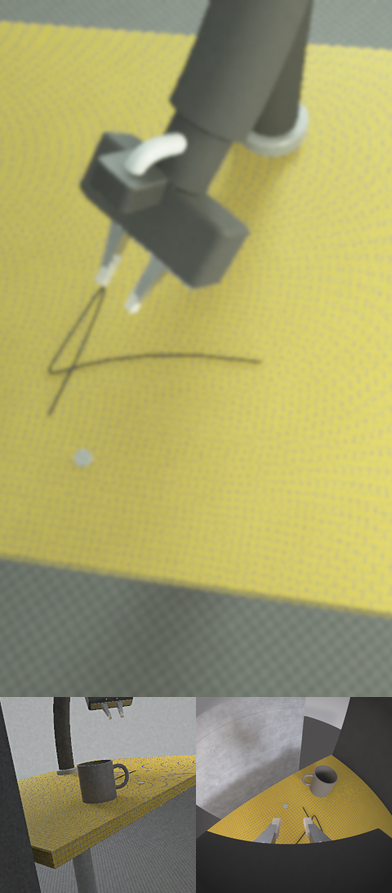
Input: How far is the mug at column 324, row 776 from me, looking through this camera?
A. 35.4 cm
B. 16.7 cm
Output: A. 35.4 cm
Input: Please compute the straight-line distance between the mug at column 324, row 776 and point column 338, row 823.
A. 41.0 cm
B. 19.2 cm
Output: B. 19.2 cm
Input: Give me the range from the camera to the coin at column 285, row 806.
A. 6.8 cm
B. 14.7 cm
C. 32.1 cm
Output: C. 32.1 cm
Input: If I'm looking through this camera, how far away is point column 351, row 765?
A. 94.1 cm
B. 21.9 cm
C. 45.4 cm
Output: C. 45.4 cm
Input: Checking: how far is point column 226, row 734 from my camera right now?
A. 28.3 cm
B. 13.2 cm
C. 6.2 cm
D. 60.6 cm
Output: A. 28.3 cm
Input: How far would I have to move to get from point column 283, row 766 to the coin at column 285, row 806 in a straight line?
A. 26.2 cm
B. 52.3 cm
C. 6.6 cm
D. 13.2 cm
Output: B. 52.3 cm
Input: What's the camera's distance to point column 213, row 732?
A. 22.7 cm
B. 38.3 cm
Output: A. 22.7 cm
